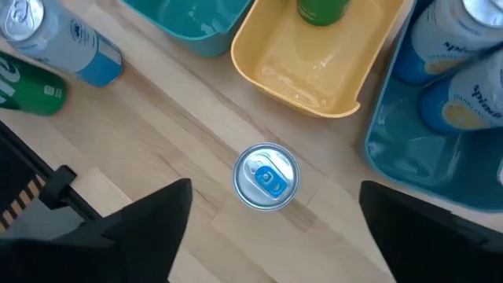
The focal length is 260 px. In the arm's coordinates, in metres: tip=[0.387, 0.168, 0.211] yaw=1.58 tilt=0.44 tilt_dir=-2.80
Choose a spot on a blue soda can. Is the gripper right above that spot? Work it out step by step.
Blue soda can: at (267, 177)
Spot straight below the gripper: (282, 174)
Offset right in the image ≈ -0.012 m
Offset up in the image ≈ -0.002 m
Image right, in the arm's axes = (cos(yaw), sin(yaw)) = (cos(1.58), sin(1.58)) = (-0.009, 1.000)
Image up, in the arm's axes = (-sin(yaw), cos(yaw)) = (-1.000, -0.009)
Move = offset right × image right + offset up × image up = -0.012 × (-0.009, 1.000) + (-0.002) × (-1.000, -0.009) = (0.002, -0.012) m
New position = tip + move = (0.387, 0.168) + (0.002, -0.012) = (0.389, 0.156) m
Length of the move = √(0.002² + (-0.012)²) = 0.012 m
Lined up (within 0.02 m)? 0.012 < 0.02, so yes
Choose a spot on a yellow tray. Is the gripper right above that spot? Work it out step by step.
Yellow tray: at (310, 71)
Spot straight below the gripper: (282, 174)
Offset right in the image ≈ 0.030 m
Offset up in the image ≈ 0.124 m
Image right, in the arm's axes = (cos(yaw), sin(yaw)) = (cos(1.58), sin(1.58)) = (-0.009, 1.000)
Image up, in the arm's axes = (-sin(yaw), cos(yaw)) = (-1.000, -0.009)
Move = offset right × image right + offset up × image up = 0.030 × (-0.009, 1.000) + 0.124 × (-1.000, -0.009) = (-0.124, 0.029) m
New position = tip + move = (0.387, 0.168) + (-0.124, 0.029) = (0.263, 0.197) m
Length of the move = √((-0.124)² + 0.029²) = 0.127 m
Lined up (within 0.02 m)? 0.127 ≥ 0.02, so no
